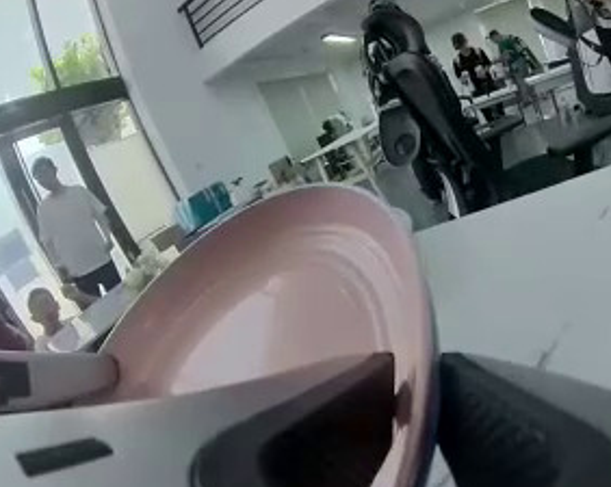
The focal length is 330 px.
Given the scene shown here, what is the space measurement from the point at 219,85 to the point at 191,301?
5640 mm

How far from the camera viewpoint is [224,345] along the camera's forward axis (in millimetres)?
192

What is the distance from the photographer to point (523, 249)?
262mm

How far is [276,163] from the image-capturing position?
5787 mm

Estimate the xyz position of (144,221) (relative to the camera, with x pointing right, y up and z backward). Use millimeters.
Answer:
(-2075, 236, -4298)

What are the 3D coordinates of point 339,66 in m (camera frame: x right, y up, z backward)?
(0.507, 3.522, -6.013)

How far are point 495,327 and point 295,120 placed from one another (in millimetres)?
6594

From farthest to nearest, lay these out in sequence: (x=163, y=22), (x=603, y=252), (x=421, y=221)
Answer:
(x=163, y=22) → (x=421, y=221) → (x=603, y=252)

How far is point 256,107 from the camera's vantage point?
5.601 metres

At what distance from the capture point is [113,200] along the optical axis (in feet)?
13.290

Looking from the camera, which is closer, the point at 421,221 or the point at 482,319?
the point at 482,319

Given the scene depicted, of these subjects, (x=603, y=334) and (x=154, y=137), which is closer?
(x=603, y=334)

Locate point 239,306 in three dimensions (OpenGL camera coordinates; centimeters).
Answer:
(-3.9, -3.6, -19.9)

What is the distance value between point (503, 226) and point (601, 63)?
3076mm

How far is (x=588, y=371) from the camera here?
0.140m

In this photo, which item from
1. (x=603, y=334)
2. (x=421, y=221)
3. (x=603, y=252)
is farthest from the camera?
(x=421, y=221)

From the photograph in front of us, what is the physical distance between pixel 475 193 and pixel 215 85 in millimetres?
5139

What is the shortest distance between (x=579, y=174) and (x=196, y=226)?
11.050 ft

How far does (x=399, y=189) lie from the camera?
315.0 cm

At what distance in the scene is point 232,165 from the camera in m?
5.093

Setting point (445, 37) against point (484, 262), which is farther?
point (445, 37)

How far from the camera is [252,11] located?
396.7 cm

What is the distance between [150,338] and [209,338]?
38 mm
